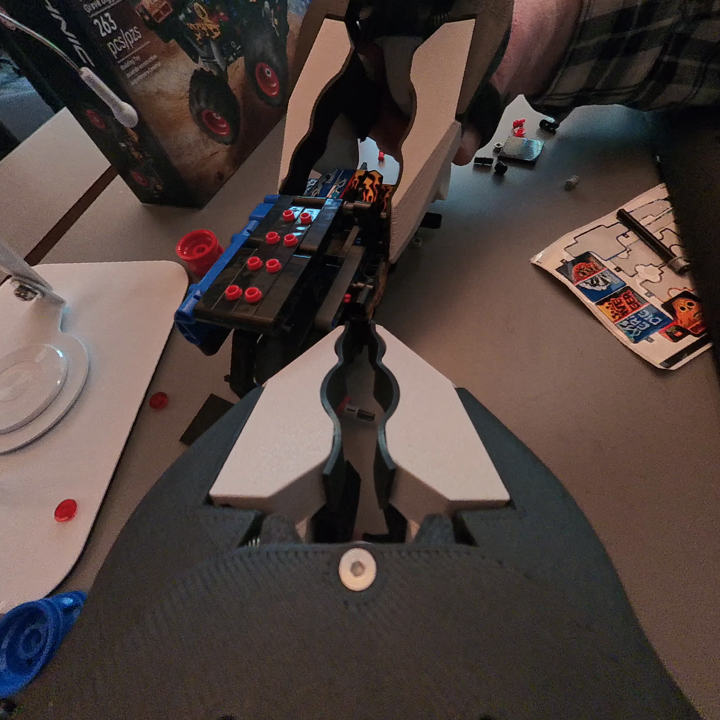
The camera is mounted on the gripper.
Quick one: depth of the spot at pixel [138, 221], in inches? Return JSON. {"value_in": 11.0}
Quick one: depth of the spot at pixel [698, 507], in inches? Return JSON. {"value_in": 5.5}
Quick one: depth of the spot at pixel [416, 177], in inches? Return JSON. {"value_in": 5.5}
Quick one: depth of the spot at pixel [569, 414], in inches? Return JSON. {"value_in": 6.5}
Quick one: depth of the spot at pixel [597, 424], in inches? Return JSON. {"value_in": 6.3}
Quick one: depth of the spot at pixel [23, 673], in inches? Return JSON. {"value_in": 5.0}
